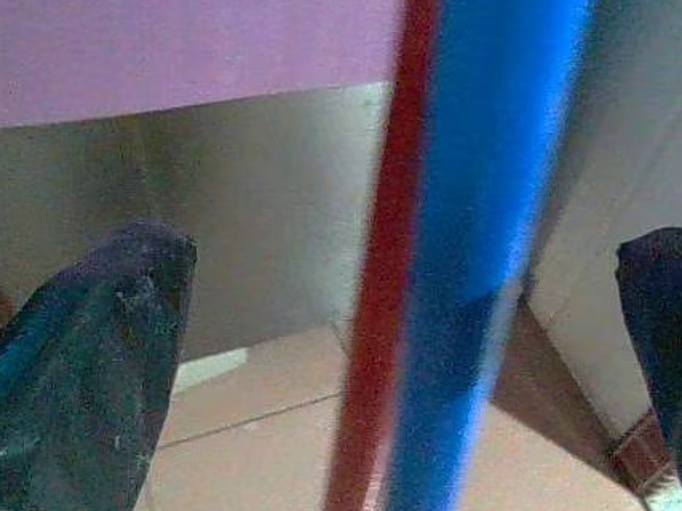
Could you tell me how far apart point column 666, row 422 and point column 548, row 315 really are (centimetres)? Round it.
91 centimetres
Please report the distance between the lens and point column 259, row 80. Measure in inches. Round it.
21 inches
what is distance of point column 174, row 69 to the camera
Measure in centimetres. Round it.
49 centimetres
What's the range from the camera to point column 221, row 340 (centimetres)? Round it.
81 centimetres
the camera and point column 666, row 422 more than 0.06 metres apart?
yes
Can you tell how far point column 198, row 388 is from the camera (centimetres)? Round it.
89 centimetres
